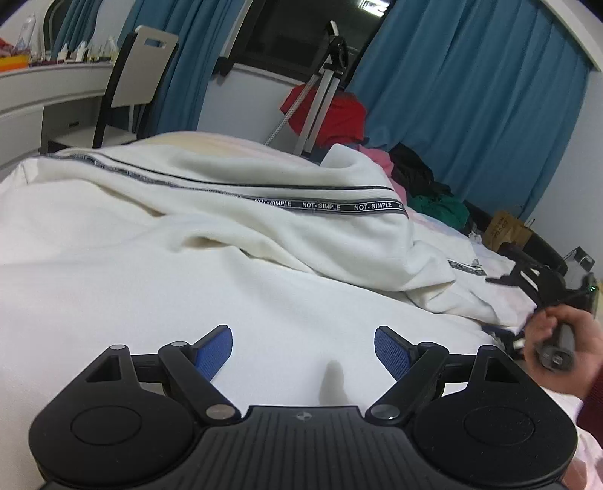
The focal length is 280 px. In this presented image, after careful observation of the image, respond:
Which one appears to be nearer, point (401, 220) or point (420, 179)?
point (401, 220)

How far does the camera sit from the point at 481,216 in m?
1.680

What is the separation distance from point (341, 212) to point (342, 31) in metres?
1.711

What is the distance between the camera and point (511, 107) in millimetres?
1284

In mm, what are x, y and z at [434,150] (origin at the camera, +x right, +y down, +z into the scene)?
(817, -715, 1560)

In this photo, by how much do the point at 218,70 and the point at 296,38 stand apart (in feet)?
1.725

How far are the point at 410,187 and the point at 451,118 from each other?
650 millimetres

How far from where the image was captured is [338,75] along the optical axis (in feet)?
3.439

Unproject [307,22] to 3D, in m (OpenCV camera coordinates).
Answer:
(0.013, -1.505, 1.279)

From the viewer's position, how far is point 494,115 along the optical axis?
1.362m

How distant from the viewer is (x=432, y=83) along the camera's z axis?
4.330ft

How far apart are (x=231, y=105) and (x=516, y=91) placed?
189.4cm

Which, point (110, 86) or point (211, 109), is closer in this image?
point (110, 86)

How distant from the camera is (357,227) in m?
0.289

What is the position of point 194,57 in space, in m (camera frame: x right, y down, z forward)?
(-0.653, -1.211, 1.239)

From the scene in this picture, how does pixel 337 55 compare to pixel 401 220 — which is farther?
pixel 337 55

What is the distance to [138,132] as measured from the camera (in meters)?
1.146

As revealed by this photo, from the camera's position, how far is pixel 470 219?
129.4 centimetres

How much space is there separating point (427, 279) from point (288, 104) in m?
1.285

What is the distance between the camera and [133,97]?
2.944ft

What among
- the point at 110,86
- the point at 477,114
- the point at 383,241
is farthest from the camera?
the point at 477,114

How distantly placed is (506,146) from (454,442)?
2.129 m

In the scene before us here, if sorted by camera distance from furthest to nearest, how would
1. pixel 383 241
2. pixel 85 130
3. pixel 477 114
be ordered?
pixel 477 114, pixel 85 130, pixel 383 241
